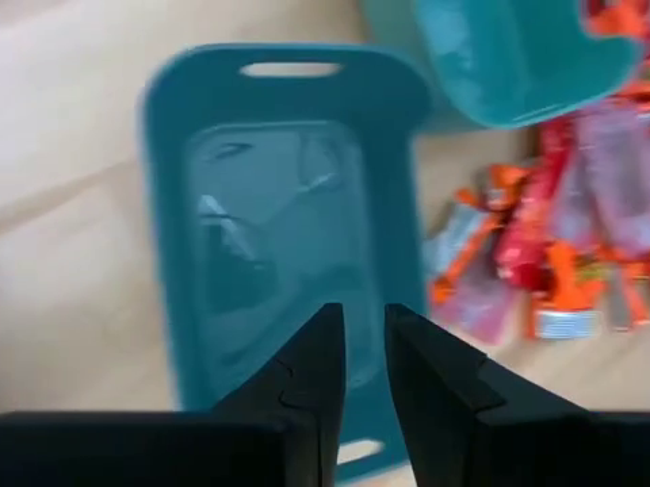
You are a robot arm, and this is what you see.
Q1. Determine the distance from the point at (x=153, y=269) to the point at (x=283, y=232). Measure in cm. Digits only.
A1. 8.0

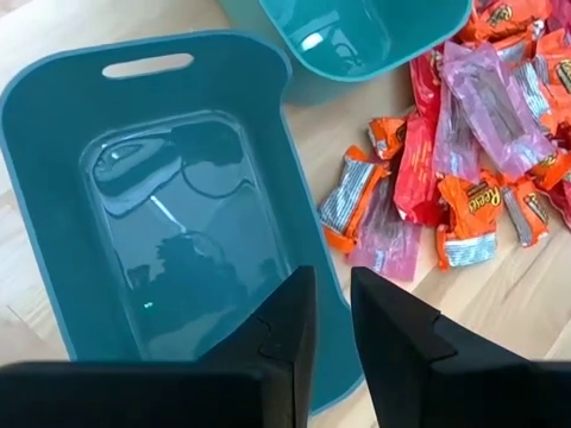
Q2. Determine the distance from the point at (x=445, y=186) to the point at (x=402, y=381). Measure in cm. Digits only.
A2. 26.0

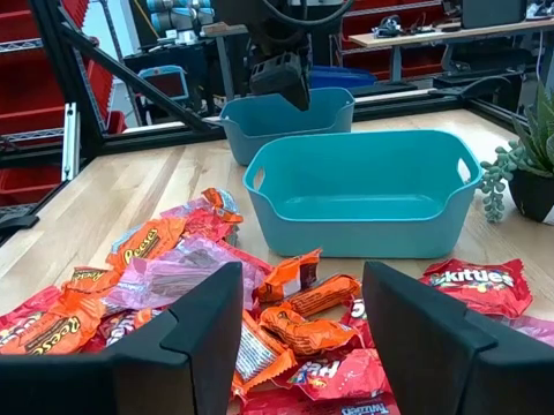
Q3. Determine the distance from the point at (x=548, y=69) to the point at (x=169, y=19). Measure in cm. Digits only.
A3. 345.1

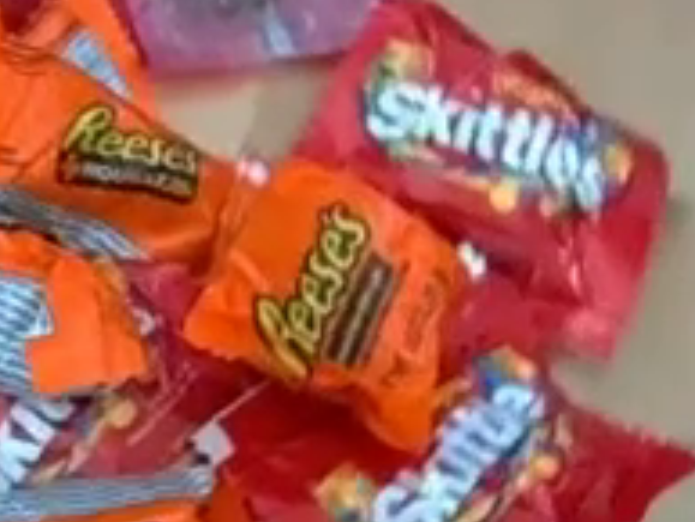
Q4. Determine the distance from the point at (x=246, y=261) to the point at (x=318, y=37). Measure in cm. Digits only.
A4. 7.6

